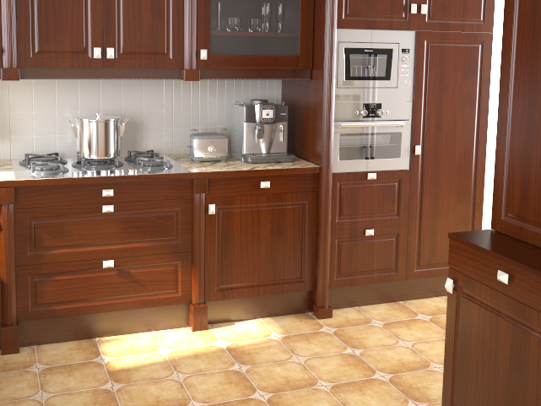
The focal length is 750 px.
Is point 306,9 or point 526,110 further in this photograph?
point 306,9

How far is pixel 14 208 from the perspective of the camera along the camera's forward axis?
11.3ft

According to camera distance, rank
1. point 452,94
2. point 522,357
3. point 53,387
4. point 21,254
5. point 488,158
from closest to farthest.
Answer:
point 522,357 → point 53,387 → point 21,254 → point 452,94 → point 488,158

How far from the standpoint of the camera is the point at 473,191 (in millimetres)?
4320

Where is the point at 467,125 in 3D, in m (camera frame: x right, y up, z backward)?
(1.12, 0.44, -4.21)

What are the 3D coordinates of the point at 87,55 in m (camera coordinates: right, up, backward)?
(-0.87, 0.70, -3.52)

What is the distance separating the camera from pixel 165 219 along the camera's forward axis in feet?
12.1

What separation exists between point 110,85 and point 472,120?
2.03 meters

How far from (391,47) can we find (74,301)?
6.81 feet

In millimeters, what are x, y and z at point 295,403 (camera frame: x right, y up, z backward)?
(104, -808, -3106)

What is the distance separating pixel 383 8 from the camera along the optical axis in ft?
12.7

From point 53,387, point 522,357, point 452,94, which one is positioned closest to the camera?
point 522,357

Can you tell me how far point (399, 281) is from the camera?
4278 mm

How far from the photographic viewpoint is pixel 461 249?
259 centimetres

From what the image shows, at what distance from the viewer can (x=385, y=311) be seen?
414 cm

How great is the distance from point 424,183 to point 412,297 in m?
0.67

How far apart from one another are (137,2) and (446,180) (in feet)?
6.44

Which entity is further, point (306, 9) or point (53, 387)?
point (306, 9)

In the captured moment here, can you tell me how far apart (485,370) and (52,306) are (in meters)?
2.05

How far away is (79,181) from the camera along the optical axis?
347 centimetres

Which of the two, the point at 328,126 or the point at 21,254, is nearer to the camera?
the point at 21,254

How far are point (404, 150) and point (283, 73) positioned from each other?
81 centimetres

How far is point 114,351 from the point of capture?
357 centimetres
